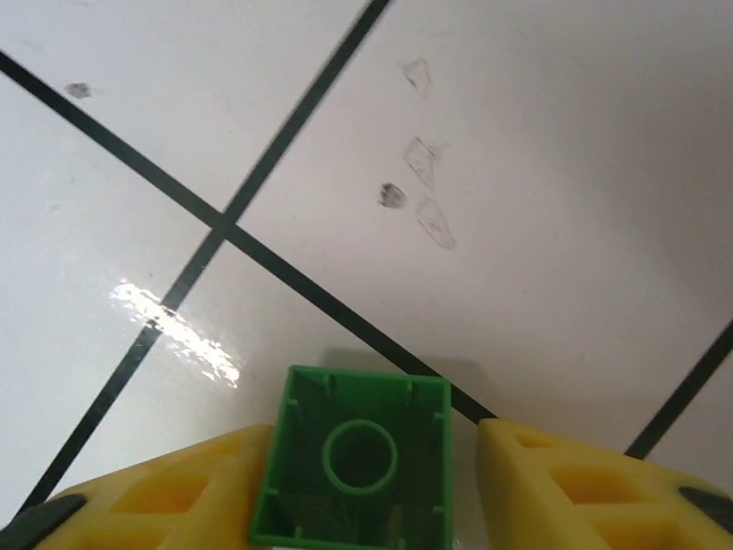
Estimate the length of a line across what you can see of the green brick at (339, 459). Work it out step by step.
Physical size ~ 3.2 cm
Opposite edges: (270, 454), (450, 469)
Apparent size = sqrt((450 - 270)**2 + (469 - 454)**2) = 181 px
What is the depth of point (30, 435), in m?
0.105
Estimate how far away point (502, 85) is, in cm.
9.4
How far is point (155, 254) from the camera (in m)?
0.100
